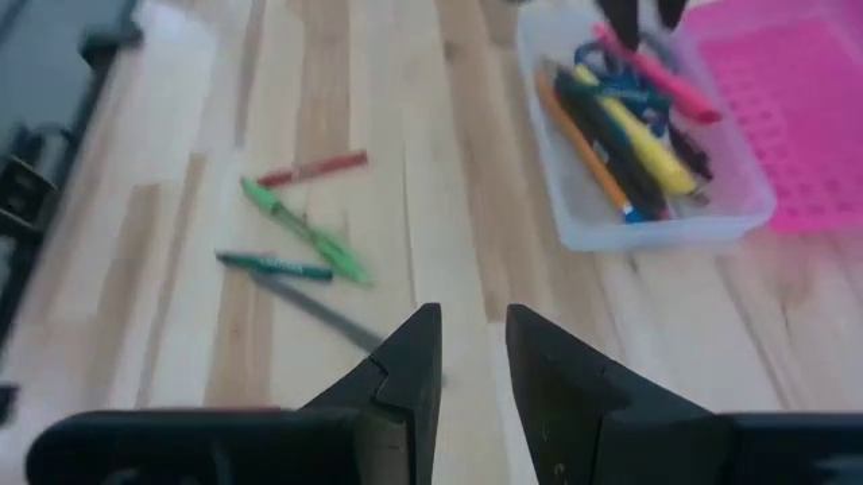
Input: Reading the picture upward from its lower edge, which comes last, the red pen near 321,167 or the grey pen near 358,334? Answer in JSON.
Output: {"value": "the red pen"}
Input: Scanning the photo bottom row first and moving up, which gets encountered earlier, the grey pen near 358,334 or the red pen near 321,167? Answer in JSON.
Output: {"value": "the grey pen"}
